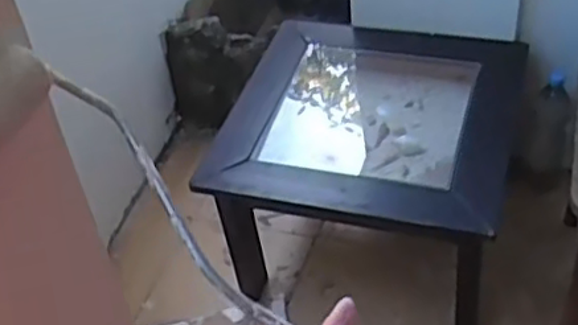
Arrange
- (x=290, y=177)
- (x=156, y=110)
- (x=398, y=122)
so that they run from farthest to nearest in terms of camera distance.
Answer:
(x=156, y=110) → (x=398, y=122) → (x=290, y=177)

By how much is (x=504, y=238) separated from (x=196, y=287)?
2.229 feet

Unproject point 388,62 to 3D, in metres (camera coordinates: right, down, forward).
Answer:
(0.225, -0.227, 1.741)

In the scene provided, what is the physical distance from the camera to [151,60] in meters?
1.939

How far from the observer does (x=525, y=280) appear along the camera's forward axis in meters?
1.568

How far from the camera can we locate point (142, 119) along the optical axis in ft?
6.393

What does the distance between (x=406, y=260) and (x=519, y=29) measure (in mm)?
551

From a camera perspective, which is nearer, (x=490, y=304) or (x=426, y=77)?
(x=490, y=304)

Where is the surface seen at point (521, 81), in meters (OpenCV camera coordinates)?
(0.511, -0.178, 1.675)

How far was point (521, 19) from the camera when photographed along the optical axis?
5.268 feet

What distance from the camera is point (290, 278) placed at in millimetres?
1742

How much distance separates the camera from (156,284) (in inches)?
69.20

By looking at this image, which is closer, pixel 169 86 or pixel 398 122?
pixel 398 122

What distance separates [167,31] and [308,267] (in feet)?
2.448

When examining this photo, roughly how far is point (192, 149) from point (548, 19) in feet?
3.236

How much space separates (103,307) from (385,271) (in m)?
1.156

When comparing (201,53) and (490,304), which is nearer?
(490,304)

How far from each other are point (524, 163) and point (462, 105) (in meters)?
0.260

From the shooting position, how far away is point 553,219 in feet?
5.711

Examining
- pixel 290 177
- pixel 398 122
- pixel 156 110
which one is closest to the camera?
pixel 290 177

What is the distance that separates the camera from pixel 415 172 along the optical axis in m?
1.522

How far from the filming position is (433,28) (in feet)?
5.633

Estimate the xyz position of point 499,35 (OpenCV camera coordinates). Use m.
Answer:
(0.458, -0.278, 1.658)
